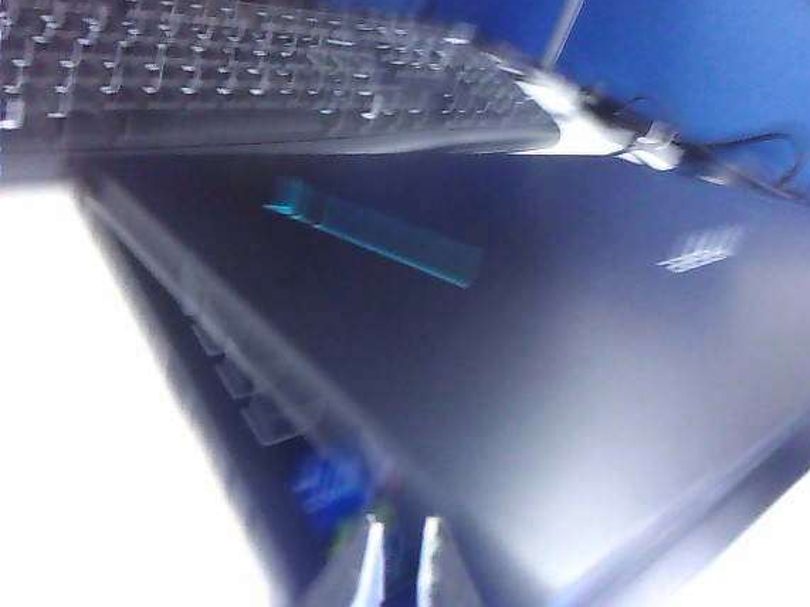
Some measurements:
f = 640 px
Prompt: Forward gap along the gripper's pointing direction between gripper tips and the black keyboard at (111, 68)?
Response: 9.2 inches.

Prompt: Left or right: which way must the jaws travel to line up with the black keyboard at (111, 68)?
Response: Left.

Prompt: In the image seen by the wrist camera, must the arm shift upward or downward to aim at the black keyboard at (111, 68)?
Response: Up.

